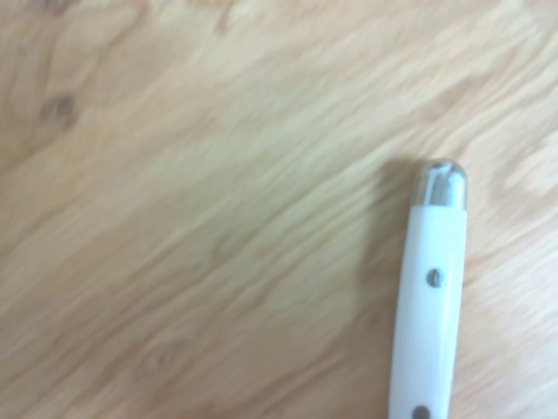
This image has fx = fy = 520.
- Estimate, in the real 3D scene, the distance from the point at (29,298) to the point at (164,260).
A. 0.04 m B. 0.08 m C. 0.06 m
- A
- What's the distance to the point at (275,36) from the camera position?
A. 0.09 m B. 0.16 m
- B
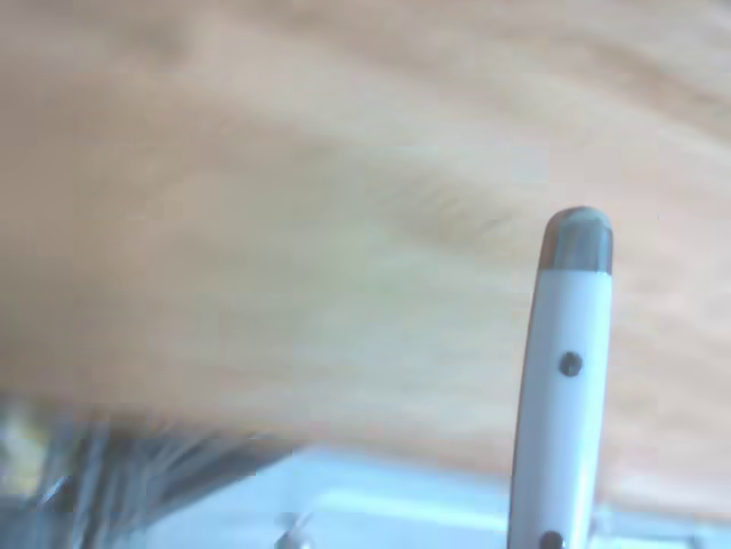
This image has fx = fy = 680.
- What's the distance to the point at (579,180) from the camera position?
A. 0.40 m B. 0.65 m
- A
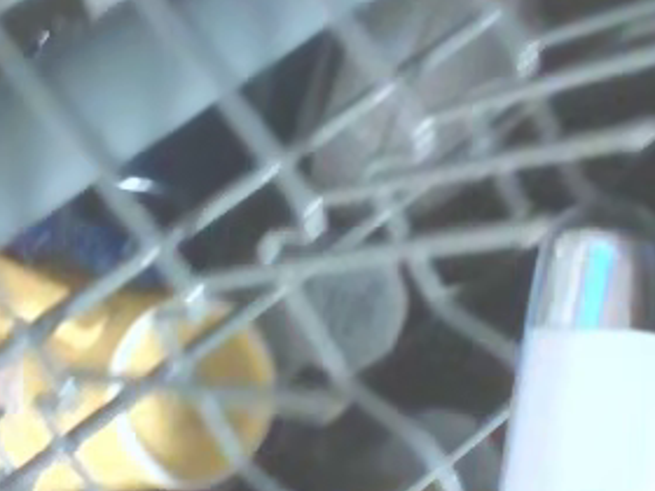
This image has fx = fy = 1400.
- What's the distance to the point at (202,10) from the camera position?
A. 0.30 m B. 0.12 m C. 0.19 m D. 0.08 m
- A
